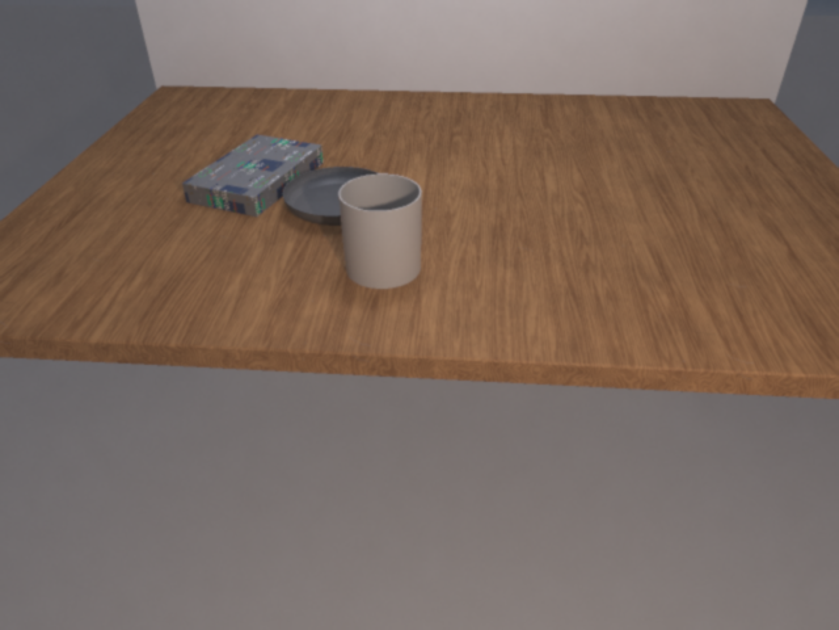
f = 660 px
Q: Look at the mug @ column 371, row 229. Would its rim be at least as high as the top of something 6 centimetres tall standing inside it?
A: Yes.
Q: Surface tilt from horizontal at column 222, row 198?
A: 89°.
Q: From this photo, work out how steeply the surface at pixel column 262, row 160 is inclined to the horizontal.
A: 0°.
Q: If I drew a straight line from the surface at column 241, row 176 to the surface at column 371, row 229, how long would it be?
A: 30 centimetres.
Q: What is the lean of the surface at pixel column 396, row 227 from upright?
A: 0°.
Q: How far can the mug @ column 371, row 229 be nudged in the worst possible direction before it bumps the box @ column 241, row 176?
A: 13 centimetres.
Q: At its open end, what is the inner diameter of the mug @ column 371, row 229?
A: 9 centimetres.
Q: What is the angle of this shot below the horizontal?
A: 37°.
